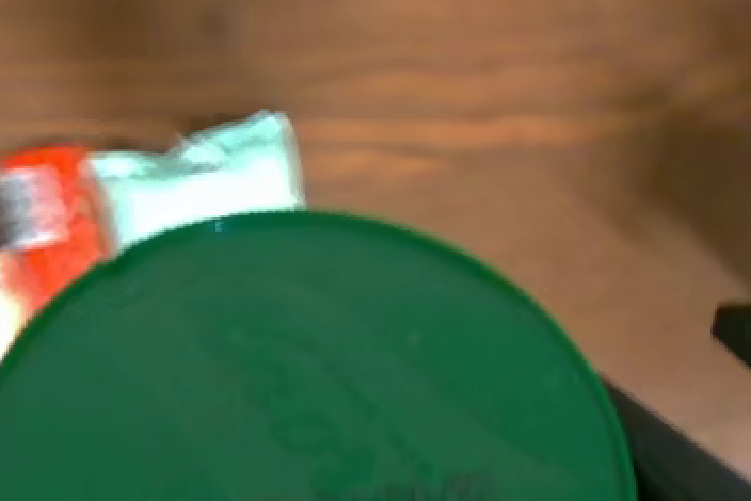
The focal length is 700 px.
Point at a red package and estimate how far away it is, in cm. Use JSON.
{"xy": [35, 184], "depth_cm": 28.8}
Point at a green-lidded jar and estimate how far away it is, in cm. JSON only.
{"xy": [291, 380], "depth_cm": 6.8}
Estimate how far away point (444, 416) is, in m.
0.067
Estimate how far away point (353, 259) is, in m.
0.074
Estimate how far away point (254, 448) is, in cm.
6.5
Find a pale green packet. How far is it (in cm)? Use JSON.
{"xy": [225, 175], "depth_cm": 29.4}
